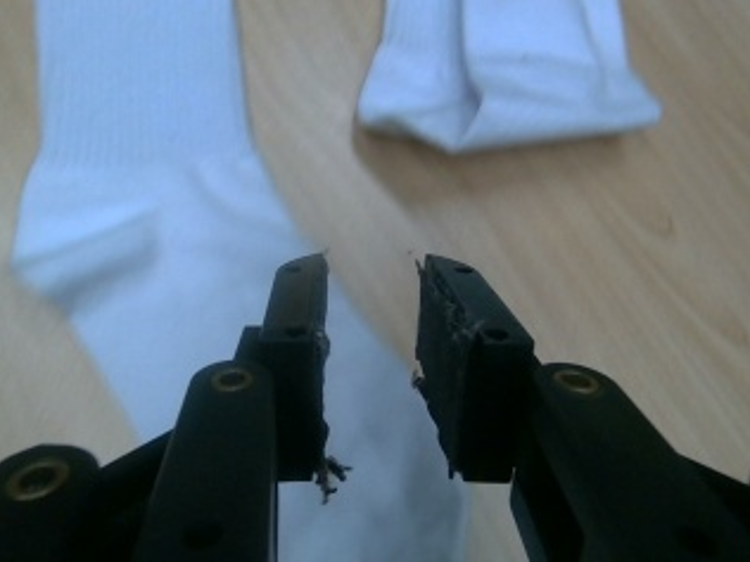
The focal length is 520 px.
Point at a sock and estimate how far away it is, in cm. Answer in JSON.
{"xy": [501, 69], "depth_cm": 17.8}
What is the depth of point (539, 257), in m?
0.192
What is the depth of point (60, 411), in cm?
15.9
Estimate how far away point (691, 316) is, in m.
0.195
